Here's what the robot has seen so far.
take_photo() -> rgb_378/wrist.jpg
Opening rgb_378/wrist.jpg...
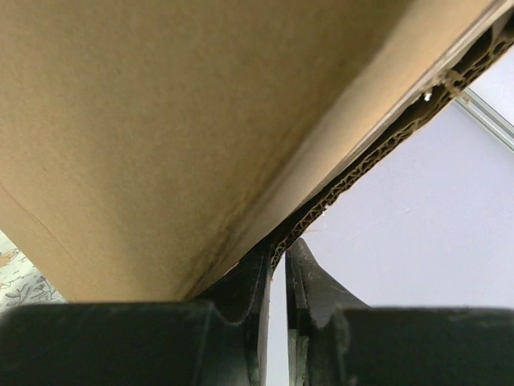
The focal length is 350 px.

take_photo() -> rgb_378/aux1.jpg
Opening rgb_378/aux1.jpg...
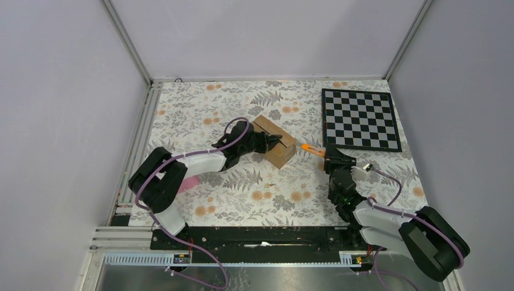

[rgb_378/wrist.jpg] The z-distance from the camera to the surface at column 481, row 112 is 0.685 meters.
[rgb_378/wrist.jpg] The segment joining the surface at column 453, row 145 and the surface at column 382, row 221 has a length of 0.224 meters.
